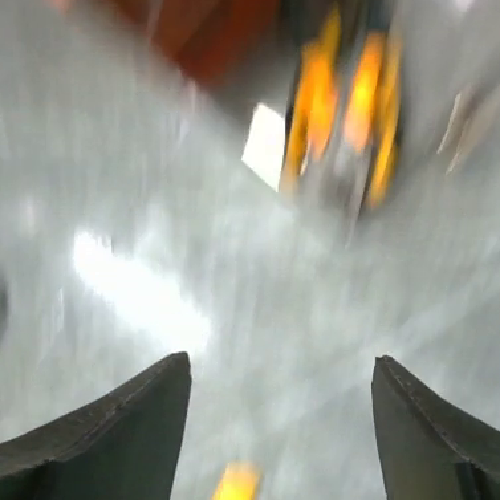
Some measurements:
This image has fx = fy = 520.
**Compute the distance along the gripper's forward axis from the finger tips to the yellow-and-black-handled pliers. Roughly is fine. Tell me briefly.**
Roughly 19 cm.

**Relative to where the hand is now, is the yellow-and-black-handled pliers left or right? Tell me briefly.**
Going by the photo, right.

